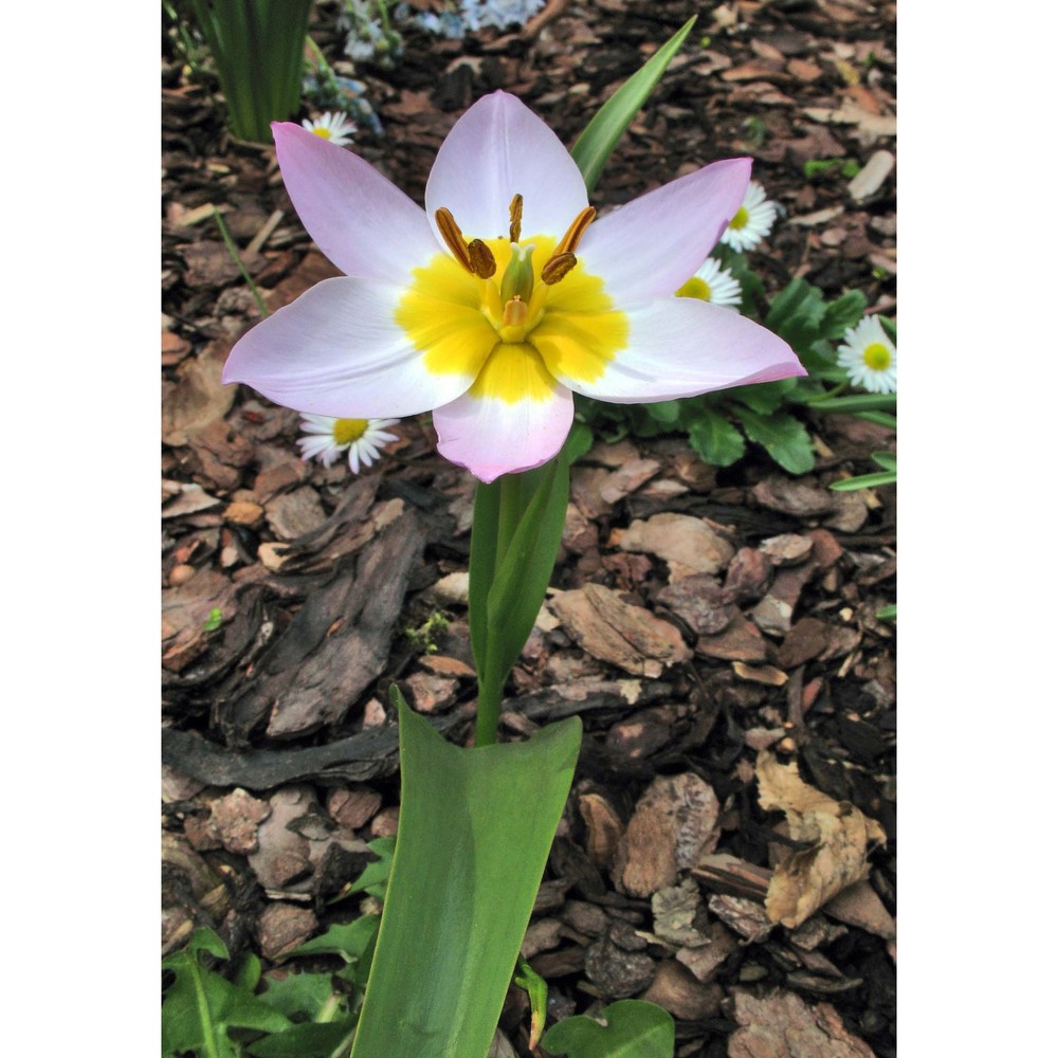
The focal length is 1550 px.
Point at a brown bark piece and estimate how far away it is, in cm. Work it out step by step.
Position in the image: (824, 839)
Opposite edges: (795, 765), (822, 903)
Apparent size = sqrt((822 - 795)^2 + (903 - 765)^2) = 141 px
Physical size: about 2.6 cm
Distance = focal length * physical size / apparent size = 1550 * 2.6 / 141 = 28.6 cm
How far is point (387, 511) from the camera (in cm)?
34.8
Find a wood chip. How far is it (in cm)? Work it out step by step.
Position in the image: (620, 631)
Opposite edges: (554, 599), (686, 660)
Apparent size = sqrt((686 - 554)^2 + (660 - 599)^2) = 145 px
Physical size: about 3.0 cm
Distance = focal length * physical size / apparent size = 1550 * 3.0 / 145 = 32.1 cm
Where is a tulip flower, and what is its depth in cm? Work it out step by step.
Position in the image: (498, 291)
Opposite edges: (257, 325), (790, 350)
Apparent size = sqrt((790 - 257)^2 + (350 - 325)^2) = 534 px
Physical size: about 8.1 cm
Distance = focal length * physical size / apparent size = 1550 * 8.1 / 534 = 23.5 cm
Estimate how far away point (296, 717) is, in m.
0.305
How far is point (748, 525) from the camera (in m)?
0.356
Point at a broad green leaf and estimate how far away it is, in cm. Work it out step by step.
Position in the image: (520, 579)
Opposite edges: (479, 744), (560, 452)
Apparent size = sqrt((560 - 479)^2 + (744 - 452)^2) = 303 px
Physical size: about 5.1 cm
Distance = focal length * physical size / apparent size = 1550 * 5.1 / 303 = 26.1 cm
